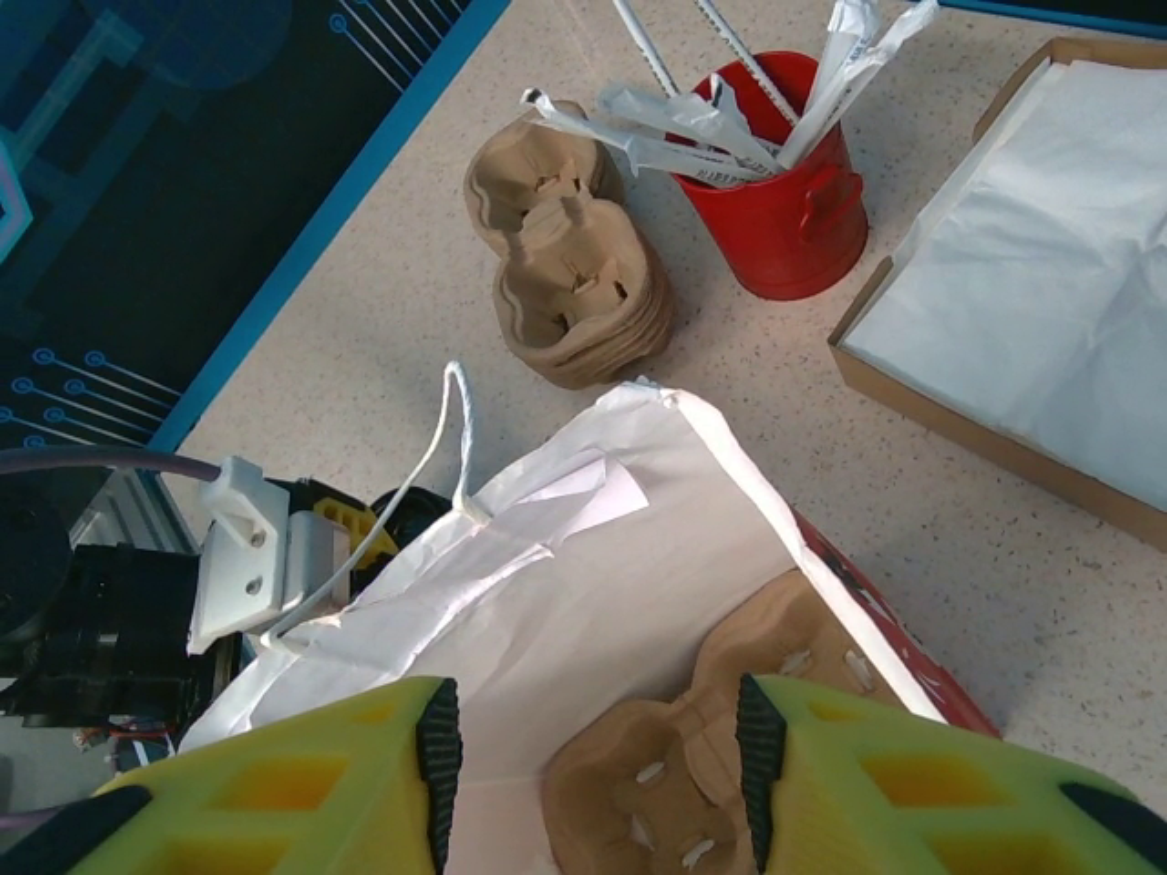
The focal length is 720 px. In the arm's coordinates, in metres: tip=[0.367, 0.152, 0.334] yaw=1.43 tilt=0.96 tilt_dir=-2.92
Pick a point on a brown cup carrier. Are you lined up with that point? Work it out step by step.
Brown cup carrier: pixel (544, 208)
Going straight down, the gripper lands at: (887, 742)
Gap right in the picture ≈ -0.153 m
Gap up in the picture ≈ 0.337 m
Picture right, in the arm's axes = (cos(yaw), sin(yaw)) = (cos(1.43), sin(1.43)) = (0.140, 0.990)
Picture up, in the arm's axes = (-sin(yaw), cos(yaw)) = (-0.990, 0.140)
Move = gap right · picture right + gap up · picture up = -0.153 · (0.140, 0.990) + 0.337 · (-0.990, 0.140) = (-0.355, -0.104) m
Target = tip + move = (0.367, 0.152) + (-0.355, -0.104) = (0.012, 0.048) m
Length of the move = √((-0.355)² + (-0.104)²) = 0.370 m
Lined up (within 0.02 m)? 0.370 ≥ 0.02, so no
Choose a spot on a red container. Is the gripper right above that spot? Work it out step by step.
Red container: pixel (788, 232)
Going straight down, the gripper lands at: (887, 742)
Gap right in the picture ≈ 0.000 m
Gap up in the picture ≈ 0.266 m
Picture right, in the arm's axes = (cos(yaw), sin(yaw)) = (cos(1.43), sin(1.43)) = (0.140, 0.990)
Picture up, in the arm's axes = (-sin(yaw), cos(yaw)) = (-0.990, 0.140)
Move = gap right · picture right + gap up · picture up = 0.000 · (0.140, 0.990) + 0.266 · (-0.990, 0.140) = (-0.263, 0.037) m
Target = tip + move = (0.367, 0.152) + (-0.263, 0.037) = (0.104, 0.189) m
Length of the move = √((-0.263)² + 0.037²) = 0.266 m
Lined up (within 0.02 m)? 0.266 ≥ 0.02, so no
